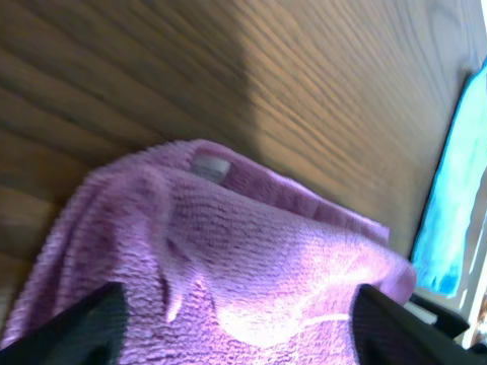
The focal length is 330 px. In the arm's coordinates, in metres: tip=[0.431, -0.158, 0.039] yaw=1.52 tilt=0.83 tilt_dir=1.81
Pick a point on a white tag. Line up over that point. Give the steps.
White tag: at (209, 166)
Spot straight below the gripper: (175, 267)
Gap right in the image ~ 0.030 m
Gap up in the image ~ 0.030 m
Image right, in the arm's axes = (cos(yaw), sin(yaw)) = (cos(1.52), sin(1.52)) = (0.051, 0.999)
Image up, in the arm's axes = (-sin(yaw), cos(yaw)) = (-0.999, 0.051)
Move = gap right * image right + gap up * image up = 0.030 * (0.051, 0.999) + 0.030 * (-0.999, 0.051) = (-0.028, 0.032) m
Goal = tip + move = (0.431, -0.158) + (-0.028, 0.032) = (0.403, -0.126) m
Length of the move = sqrt((-0.028)**2 + 0.032**2) = 0.043 m
Lined up before the move (within 0.02 m)? 0.043 >= 0.02, so no
